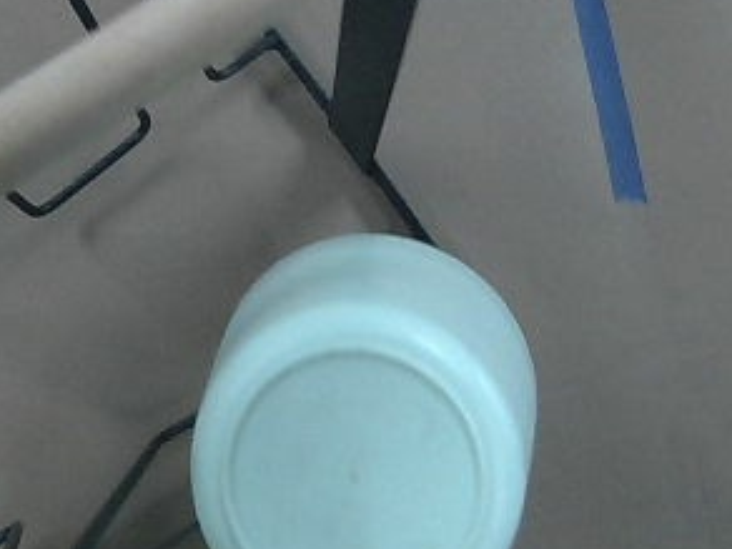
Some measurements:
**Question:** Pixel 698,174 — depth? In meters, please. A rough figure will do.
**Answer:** about 0.38 meters

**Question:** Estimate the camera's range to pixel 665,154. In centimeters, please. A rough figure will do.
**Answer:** about 38 centimeters

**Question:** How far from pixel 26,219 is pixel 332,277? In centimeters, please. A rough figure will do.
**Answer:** about 16 centimeters

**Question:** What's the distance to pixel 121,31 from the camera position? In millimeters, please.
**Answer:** about 182 millimeters

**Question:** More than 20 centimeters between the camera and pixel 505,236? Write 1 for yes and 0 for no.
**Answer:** 1

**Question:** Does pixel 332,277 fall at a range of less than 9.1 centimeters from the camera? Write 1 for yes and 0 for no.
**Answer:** 0

